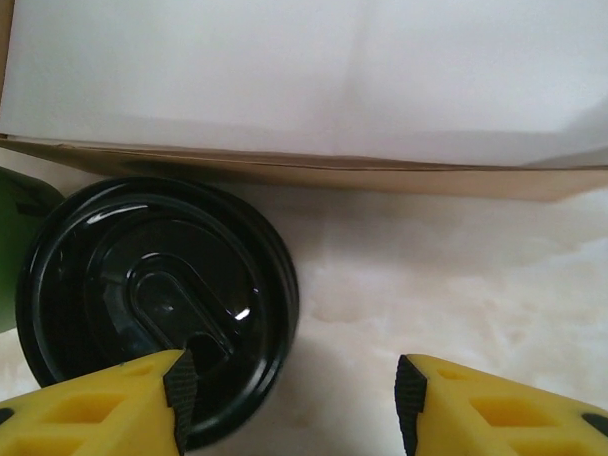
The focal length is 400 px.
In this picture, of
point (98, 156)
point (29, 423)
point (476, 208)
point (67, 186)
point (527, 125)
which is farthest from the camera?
point (67, 186)

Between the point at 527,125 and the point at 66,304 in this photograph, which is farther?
the point at 66,304

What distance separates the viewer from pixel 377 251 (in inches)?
6.23

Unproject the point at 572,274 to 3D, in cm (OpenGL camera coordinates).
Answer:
(9.9, -1.7, -14.6)

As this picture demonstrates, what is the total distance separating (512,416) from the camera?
0.073 m

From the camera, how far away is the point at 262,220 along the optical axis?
15.5cm

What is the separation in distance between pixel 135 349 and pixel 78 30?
116mm

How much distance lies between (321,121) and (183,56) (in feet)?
0.171

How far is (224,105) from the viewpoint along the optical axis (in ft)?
0.404

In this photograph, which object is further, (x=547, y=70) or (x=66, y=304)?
(x=66, y=304)

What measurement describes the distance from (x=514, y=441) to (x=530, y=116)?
82 millimetres

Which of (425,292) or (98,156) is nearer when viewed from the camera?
(98,156)

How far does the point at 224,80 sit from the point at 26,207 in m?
0.092

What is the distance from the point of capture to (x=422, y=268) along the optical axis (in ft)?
0.509

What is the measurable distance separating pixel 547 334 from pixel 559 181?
68 mm

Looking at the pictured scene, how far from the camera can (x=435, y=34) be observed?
0.370ft

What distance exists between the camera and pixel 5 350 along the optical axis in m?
0.186

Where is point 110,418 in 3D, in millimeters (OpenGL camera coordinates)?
(-31, -31, -61)

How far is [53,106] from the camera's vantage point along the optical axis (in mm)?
132

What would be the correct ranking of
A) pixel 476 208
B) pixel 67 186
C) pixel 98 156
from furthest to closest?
pixel 67 186
pixel 476 208
pixel 98 156

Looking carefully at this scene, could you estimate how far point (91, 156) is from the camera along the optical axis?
5.03 inches

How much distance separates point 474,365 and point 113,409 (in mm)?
130

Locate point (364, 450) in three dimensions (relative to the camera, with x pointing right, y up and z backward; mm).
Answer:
(24, -88, -156)
